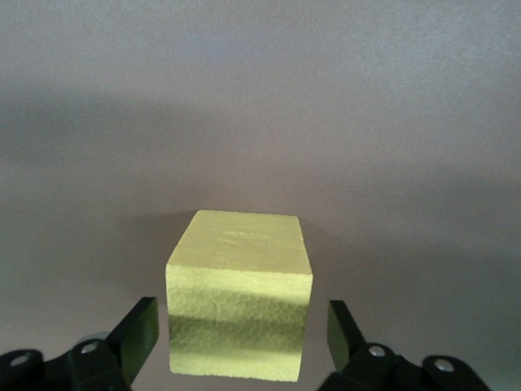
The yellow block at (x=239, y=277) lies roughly 0.055 m from the fingertips.
